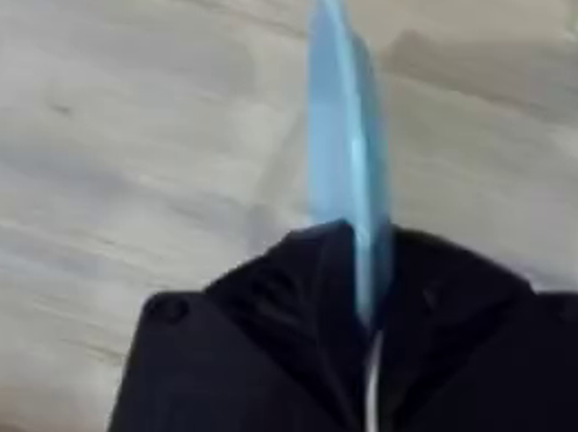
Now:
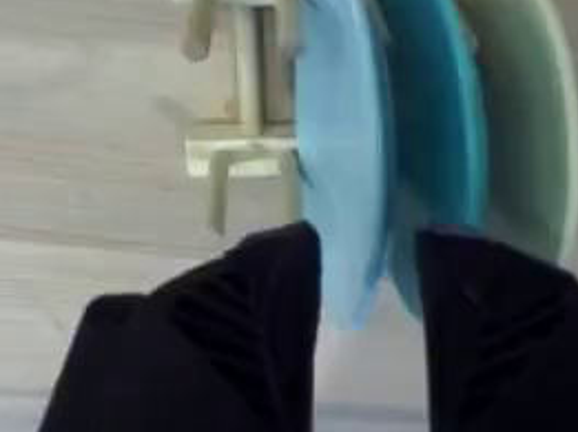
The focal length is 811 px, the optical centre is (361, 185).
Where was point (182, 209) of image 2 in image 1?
[553, 76]
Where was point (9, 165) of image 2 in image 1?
[443, 16]
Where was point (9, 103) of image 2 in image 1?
out of view
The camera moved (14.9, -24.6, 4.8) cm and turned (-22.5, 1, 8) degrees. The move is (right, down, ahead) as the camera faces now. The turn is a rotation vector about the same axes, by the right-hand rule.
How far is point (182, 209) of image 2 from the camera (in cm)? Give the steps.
Match in image 1: (553, 76)
Lens distortion: small
Without the rotation = (553, 76) rotated by (22.5, -1, -8) degrees = (522, -315)
Disparity in y = -315 − 209 = -524 px
Pixels from centre = -315 − 185 = -500 px
Depth = (focal length × move down − pixels from centre × move ahead) ÷ disparity = (811 × (-24.6) − (-500) × 4.8) ÷ (-524) = (-19950.6 − (-2400)) ÷ (-524) = -17550.6 ÷ (-524) = 33.5 cm
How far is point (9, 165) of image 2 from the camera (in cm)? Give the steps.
Match in image 1: (443, 16)
Lens distortion: small
Without the rotation = (443, 16) rotated by (22.5, -1, -8) degrees = (389, -378)
Disparity in y = -378 − 165 = -543 px
Pixels from centre = -378 − 185 = -563 px
Depth = (focal length × move down − pixels from centre × move ahead) ÷ disparity = (811 × (-24.6) − (-563) × 4.8) ÷ (-543) = (-19950.6 − (-2702.4)) ÷ (-543) = -17248.2 ÷ (-543) = 31.8 cm
